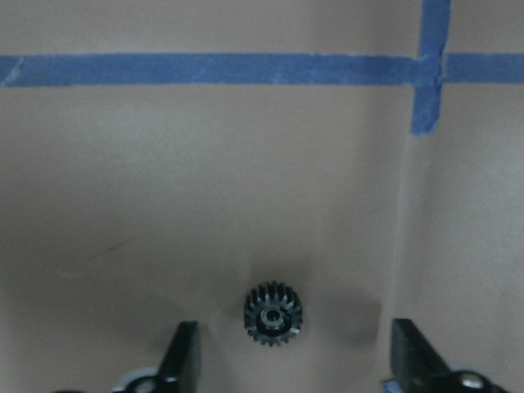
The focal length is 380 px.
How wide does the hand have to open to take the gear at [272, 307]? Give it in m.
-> 0.022 m.
